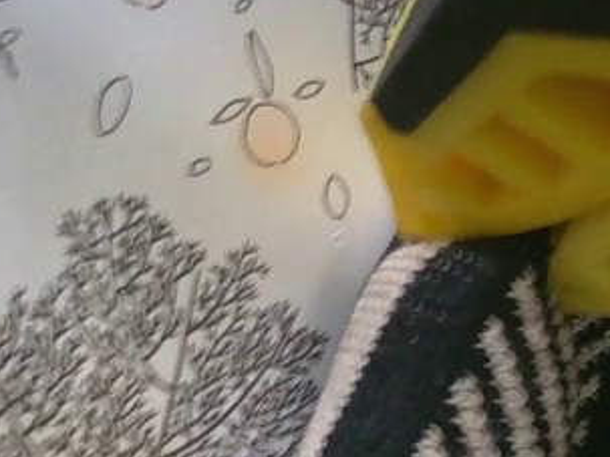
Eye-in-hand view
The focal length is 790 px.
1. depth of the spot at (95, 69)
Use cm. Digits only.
10.2
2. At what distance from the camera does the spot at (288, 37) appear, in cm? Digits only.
11.5
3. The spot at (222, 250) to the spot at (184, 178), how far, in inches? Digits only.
0.4
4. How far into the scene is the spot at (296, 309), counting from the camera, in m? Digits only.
0.115
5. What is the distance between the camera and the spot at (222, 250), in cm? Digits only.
11.0
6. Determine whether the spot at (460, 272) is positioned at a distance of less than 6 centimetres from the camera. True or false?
False
